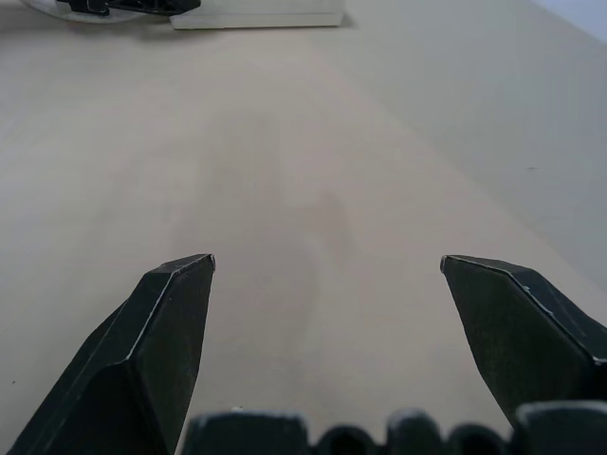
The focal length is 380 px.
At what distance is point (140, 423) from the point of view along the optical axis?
0.205 feet

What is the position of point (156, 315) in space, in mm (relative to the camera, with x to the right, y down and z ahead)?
(-25, 16, 66)

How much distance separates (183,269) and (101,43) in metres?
0.35

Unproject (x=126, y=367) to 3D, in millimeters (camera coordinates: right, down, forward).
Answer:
(-27, 22, 58)

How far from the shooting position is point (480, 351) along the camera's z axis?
0.09 metres

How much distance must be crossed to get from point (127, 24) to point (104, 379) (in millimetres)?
407

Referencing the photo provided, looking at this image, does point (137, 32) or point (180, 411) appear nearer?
point (180, 411)

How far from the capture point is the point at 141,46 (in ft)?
1.15

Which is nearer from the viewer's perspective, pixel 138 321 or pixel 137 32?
pixel 138 321

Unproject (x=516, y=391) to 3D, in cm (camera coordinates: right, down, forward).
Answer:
(4.3, 3.3, 7.4)

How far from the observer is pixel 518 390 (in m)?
0.07

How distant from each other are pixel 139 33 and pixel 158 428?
0.40 meters

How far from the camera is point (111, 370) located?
5.8cm

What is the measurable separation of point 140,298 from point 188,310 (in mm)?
14

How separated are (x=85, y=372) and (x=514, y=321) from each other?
0.251ft

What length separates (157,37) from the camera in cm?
36.4

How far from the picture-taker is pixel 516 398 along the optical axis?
0.242 feet

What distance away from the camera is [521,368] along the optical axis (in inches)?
2.83

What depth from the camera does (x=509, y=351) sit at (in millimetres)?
75

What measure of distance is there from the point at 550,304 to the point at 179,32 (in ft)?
1.34
